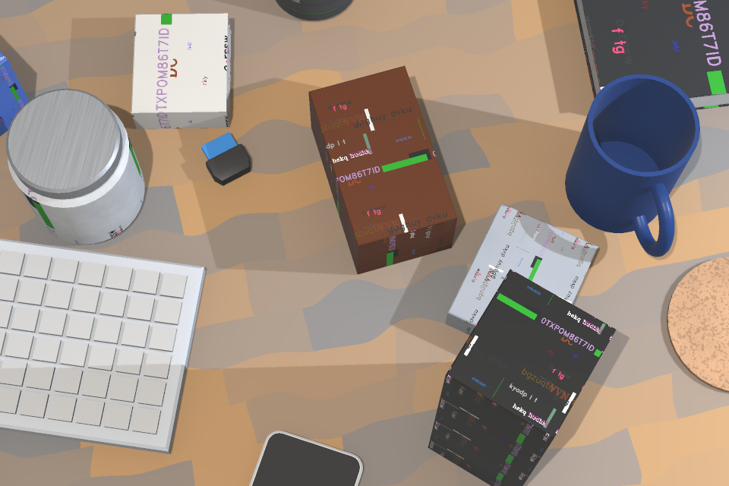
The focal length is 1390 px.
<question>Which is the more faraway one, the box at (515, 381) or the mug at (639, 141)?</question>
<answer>The mug</answer>
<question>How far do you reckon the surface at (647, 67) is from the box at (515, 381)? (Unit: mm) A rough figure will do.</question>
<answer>349 mm</answer>
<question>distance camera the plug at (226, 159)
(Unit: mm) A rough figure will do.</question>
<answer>991 mm</answer>
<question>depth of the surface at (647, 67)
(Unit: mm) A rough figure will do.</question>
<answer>1003 mm</answer>
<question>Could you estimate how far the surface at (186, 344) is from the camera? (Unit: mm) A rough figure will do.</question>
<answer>944 mm</answer>
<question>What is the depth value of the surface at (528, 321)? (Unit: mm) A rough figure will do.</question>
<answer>756 mm</answer>
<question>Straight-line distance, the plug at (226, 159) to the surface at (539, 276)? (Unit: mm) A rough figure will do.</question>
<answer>236 mm</answer>
